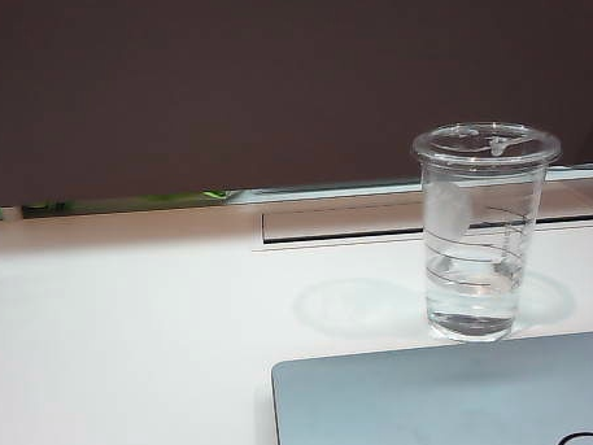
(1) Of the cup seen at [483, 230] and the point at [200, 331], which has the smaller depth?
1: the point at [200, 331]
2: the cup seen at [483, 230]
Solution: 2
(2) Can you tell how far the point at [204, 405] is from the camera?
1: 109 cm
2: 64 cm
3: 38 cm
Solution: 3
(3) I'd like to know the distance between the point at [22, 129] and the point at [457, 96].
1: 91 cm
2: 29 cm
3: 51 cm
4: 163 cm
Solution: 3
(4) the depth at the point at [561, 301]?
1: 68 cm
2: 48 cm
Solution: 2
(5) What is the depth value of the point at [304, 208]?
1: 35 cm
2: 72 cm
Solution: 2
